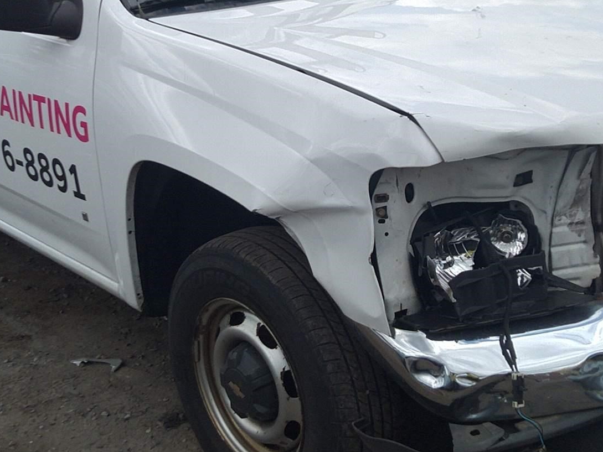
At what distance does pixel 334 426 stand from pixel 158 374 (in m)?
1.45

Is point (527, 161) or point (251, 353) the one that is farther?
point (251, 353)

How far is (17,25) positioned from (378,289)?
1447 mm

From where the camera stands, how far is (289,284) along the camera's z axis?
246 centimetres

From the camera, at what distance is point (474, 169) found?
7.53 ft

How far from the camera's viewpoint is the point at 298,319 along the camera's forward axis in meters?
2.43

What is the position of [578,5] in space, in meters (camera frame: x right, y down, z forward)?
(0.84, -0.67, 2.99)

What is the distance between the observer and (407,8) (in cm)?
296

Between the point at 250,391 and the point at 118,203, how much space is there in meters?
0.72

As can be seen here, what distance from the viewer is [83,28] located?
9.89 ft

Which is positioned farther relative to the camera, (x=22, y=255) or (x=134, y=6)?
(x=22, y=255)

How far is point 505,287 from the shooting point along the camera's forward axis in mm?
2265

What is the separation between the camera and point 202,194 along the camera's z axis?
9.96ft

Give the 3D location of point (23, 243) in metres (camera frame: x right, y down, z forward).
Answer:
(-1.06, 0.06, 3.86)

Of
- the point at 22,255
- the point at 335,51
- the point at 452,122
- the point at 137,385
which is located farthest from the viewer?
the point at 22,255

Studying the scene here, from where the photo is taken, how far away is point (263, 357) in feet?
8.83

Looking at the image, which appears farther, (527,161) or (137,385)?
(137,385)

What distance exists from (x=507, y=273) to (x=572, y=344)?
0.68 feet

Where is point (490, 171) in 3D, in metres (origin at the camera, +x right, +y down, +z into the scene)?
(0.43, -0.13, 2.30)

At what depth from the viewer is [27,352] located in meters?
3.98

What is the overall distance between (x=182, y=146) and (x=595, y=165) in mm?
1058

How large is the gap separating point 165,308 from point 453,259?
4.03 ft

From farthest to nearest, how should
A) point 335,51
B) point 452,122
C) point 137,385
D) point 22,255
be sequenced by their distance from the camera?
point 22,255
point 137,385
point 335,51
point 452,122
